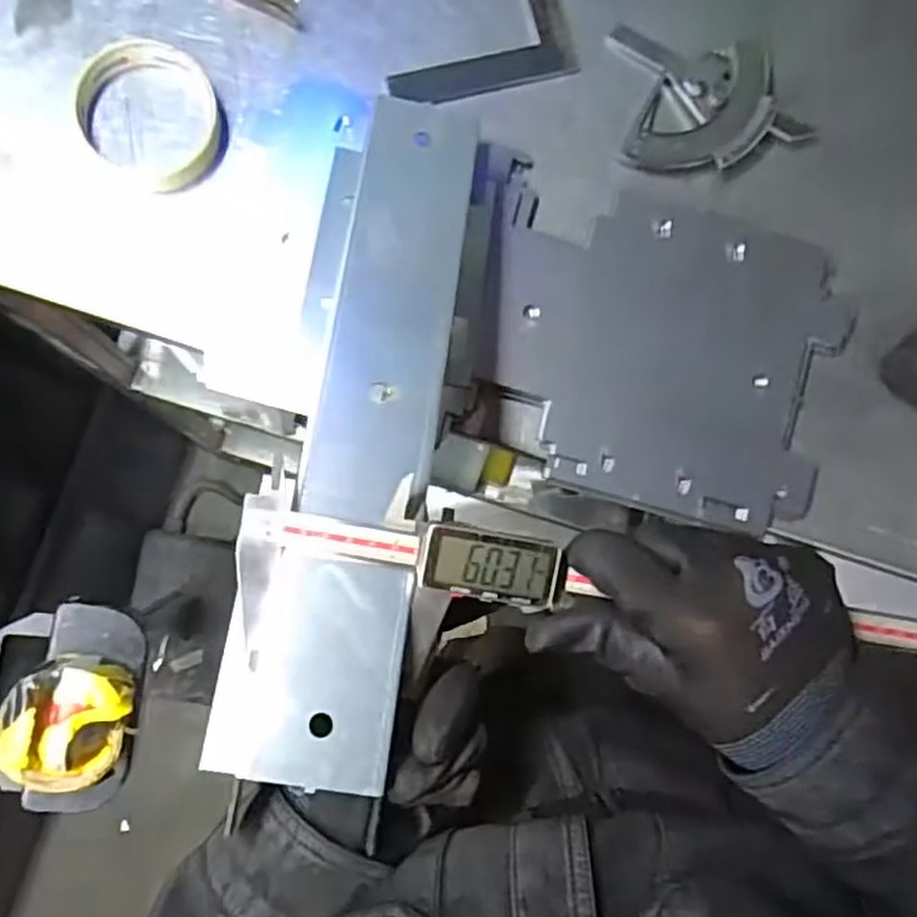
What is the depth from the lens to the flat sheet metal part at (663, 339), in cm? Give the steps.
Edges: (473, 200), (854, 317)
Real size across the line of sight ≈ 25.0 cm
Size in the image = sqrt((854 - 473)^2 + (317 - 200)^2) = 399 px
Focal length ≈ 740 px
Distance from the camera = focal length * real size / size in the image = 740 * 25.0 / 399 = 46.4 cm
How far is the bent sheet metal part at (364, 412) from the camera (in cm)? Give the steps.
Edges: (403, 100), (284, 786)
Real size across the line of sight ≈ 33.1 cm
Size in the image = sqrt((403 - 284)^2 + (786 - 100)^2) = 696 px
Distance from the camera = focal length * real size / size in the image = 740 * 33.1 / 696 = 35.2 cm
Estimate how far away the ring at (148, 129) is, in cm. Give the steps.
Edges: (149, 38), (149, 192)
Real size across the line of sight ≈ 9.2 cm
Size in the image = 192 - 38 = 154 px
Distance from the camera = focal length * real size / size in the image = 740 * 9.2 / 154 = 44.2 cm
